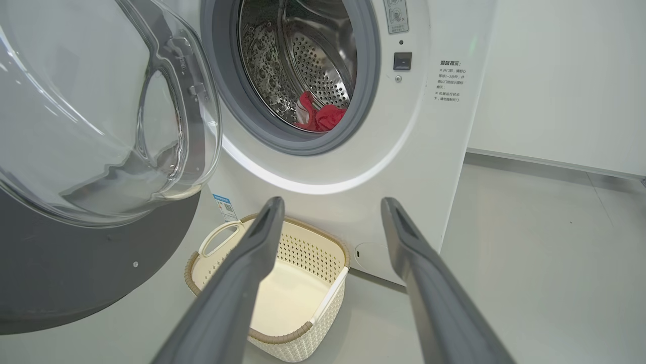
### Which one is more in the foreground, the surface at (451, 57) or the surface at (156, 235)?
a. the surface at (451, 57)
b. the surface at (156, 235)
a. the surface at (451, 57)

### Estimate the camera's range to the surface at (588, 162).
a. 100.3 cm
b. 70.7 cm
b. 70.7 cm

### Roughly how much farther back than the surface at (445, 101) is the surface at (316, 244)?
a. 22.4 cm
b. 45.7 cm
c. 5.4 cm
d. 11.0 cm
a. 22.4 cm

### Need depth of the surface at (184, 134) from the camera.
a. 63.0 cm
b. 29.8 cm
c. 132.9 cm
b. 29.8 cm

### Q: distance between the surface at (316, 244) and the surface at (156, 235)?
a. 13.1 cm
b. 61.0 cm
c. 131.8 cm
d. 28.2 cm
d. 28.2 cm

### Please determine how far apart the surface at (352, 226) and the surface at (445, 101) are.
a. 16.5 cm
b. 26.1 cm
b. 26.1 cm

